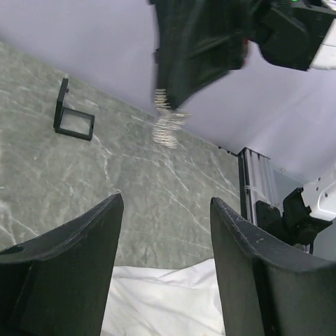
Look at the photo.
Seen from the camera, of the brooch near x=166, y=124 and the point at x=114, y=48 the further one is the point at x=114, y=48.
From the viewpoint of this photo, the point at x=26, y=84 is 22.6 inches away.
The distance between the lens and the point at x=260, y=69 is 25.3 inches.
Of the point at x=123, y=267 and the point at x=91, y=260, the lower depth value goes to the point at x=91, y=260.
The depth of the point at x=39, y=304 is 2.5 inches.
